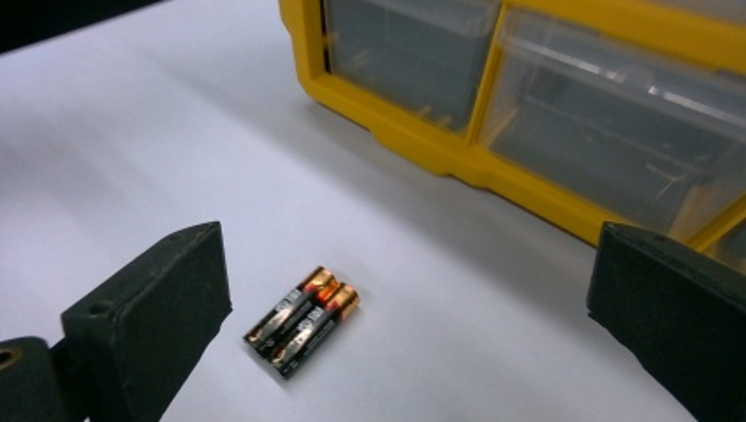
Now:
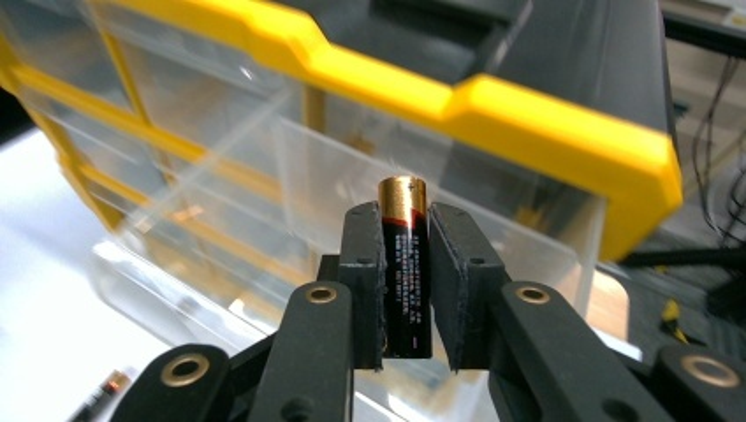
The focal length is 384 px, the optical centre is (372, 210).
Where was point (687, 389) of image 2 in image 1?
on the gripper
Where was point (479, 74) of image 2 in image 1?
out of view
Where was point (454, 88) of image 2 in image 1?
out of view
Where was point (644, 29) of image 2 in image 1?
out of view
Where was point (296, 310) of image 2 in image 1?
on the gripper
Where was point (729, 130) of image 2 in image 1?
out of view
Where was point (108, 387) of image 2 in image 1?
[312, 291]
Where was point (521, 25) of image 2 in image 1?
out of view
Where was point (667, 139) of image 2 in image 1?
out of view
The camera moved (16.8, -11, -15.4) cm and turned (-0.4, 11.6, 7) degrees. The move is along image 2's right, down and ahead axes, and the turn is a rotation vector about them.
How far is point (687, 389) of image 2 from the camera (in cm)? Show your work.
In image 1: it moves with the camera, so can't triangulate
Depth by eye ≈ 5.2 cm
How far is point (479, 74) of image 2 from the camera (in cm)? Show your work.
In image 1: out of view, so can't triangulate
Depth by eye ≈ 13.3 cm
